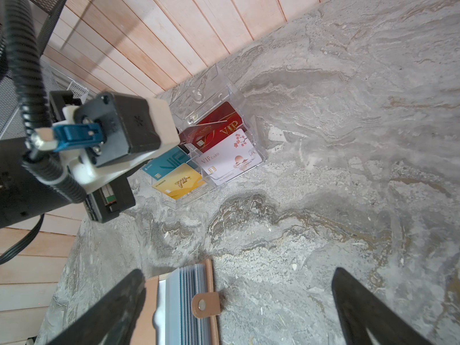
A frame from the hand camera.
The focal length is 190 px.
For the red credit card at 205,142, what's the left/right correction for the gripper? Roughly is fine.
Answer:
40 mm left.
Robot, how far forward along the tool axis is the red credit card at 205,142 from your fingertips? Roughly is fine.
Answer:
183 mm.
